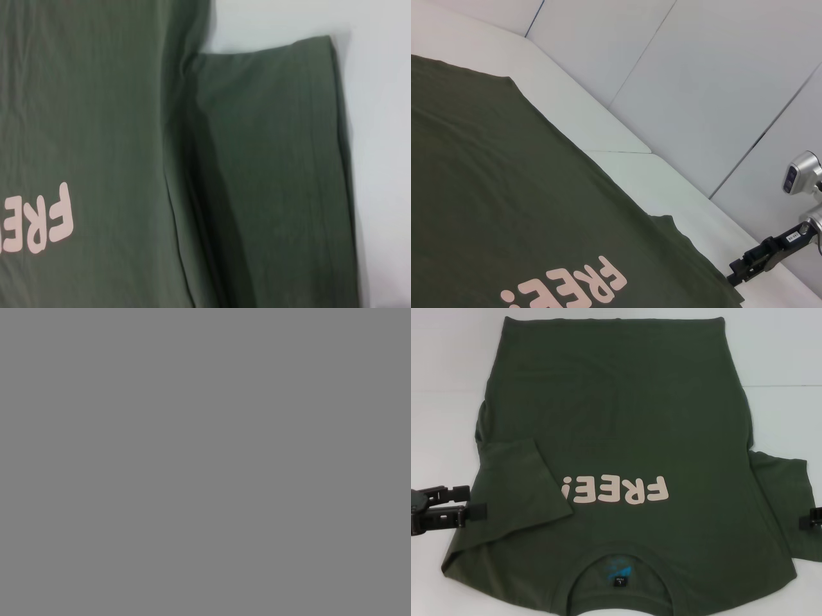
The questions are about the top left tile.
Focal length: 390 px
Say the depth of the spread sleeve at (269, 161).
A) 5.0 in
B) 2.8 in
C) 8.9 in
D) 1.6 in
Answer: C)
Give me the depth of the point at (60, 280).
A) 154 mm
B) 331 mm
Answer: B)
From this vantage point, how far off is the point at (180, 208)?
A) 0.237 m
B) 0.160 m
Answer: A)
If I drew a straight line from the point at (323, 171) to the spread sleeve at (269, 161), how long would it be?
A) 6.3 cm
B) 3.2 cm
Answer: B)
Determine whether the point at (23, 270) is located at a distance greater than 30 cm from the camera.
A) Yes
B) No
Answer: A)
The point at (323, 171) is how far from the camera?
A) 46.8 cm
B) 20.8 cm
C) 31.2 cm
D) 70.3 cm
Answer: B)
